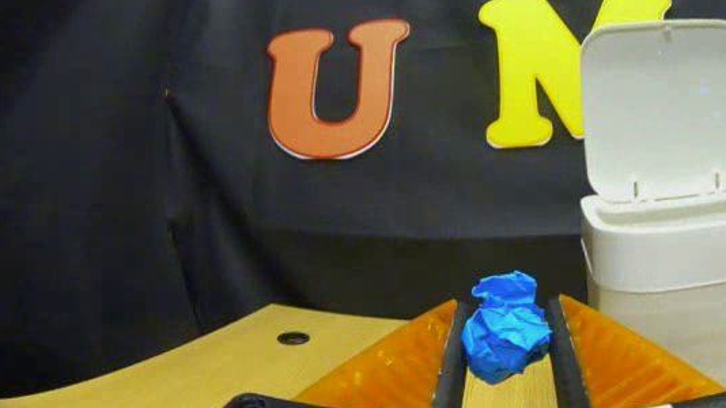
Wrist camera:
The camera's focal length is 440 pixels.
In this picture, how far from the camera is point (360, 250)?

About 0.762 m from the camera.

Give me the range from the camera to point (356, 147).

0.757 m or so.

Between point (534, 170) and point (326, 163), which is at greater depth?

Point (326, 163) is more distant.

In this photo, does point (483, 245) lie less than 2 m from the point the shot was taken from? (Y/N)

Y

From the camera's point of view, is point (450, 218) more than 1 m away? (Y/N)

N

what's the real distance point (534, 170) to point (450, 218)

I'd say 0.163 m.

